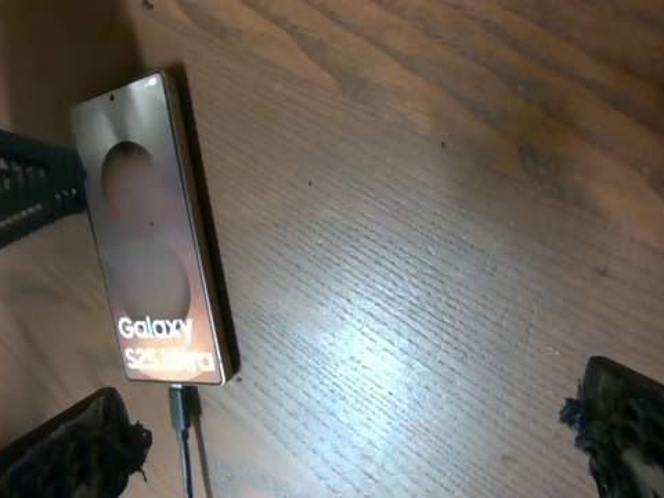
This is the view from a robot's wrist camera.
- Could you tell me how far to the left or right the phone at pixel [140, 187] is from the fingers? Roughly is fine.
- left: 10 cm
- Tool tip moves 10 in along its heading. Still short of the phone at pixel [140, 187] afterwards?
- no
